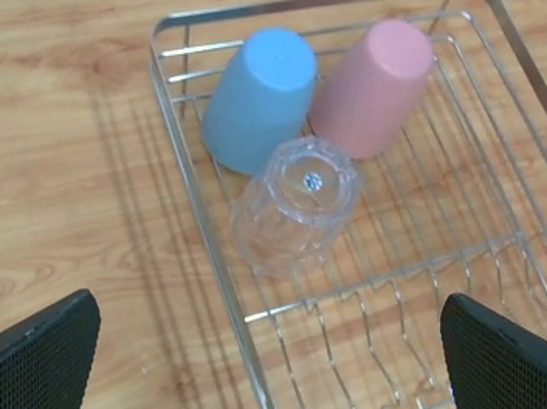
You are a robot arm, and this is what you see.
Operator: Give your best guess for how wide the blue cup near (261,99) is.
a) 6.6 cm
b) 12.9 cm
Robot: a) 6.6 cm
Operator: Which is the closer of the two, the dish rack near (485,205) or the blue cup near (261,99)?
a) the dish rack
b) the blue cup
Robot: b) the blue cup
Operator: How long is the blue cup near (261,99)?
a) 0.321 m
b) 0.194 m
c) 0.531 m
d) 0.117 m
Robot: d) 0.117 m
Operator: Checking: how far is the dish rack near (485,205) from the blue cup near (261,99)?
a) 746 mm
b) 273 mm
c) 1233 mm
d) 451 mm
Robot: b) 273 mm
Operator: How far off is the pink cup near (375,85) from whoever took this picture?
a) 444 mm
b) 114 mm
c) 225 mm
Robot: a) 444 mm
